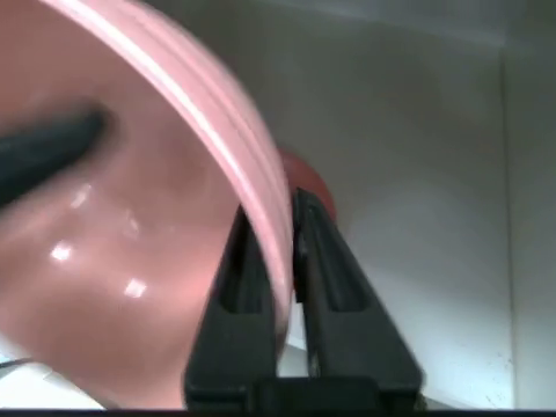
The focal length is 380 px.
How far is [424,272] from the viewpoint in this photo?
288 mm

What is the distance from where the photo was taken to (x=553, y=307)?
0.25 metres

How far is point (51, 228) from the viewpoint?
0.17 m

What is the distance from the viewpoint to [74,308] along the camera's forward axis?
16.2 cm

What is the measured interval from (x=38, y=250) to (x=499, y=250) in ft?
1.01

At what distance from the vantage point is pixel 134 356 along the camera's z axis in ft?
0.49

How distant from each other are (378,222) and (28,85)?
25.3 centimetres

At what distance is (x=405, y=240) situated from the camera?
0.30 m

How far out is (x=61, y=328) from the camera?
158 millimetres

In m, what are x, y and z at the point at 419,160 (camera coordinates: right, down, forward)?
(0.126, -0.043, 0.347)

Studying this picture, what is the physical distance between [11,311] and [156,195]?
0.08 metres

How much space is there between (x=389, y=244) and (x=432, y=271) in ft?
0.12

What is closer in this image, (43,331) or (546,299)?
(43,331)

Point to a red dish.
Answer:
[308, 187]

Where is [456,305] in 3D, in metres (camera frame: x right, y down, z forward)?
(0.126, 0.069, 0.276)

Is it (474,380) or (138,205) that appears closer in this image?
(138,205)

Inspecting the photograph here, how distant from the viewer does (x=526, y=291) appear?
0.28 m
